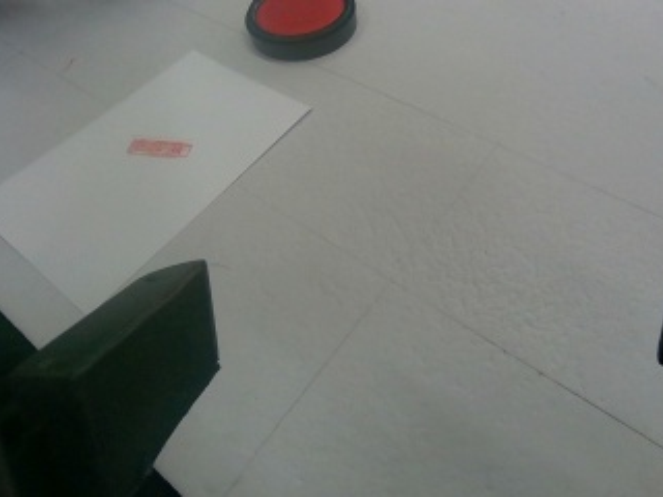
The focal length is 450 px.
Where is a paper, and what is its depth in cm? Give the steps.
Location: (131, 174)
Opposite edges: (29, 262), (231, 71)
Apparent size = √((231 − 29)² + (262 − 71)²) = 278 px
True size ≈ 14.7 cm
Distance from the camera = focal length × true size / apparent size = 450 × 14.7 / 278 = 23.8 cm
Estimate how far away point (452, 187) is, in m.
0.215
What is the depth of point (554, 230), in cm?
19.9
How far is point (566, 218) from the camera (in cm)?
20.2
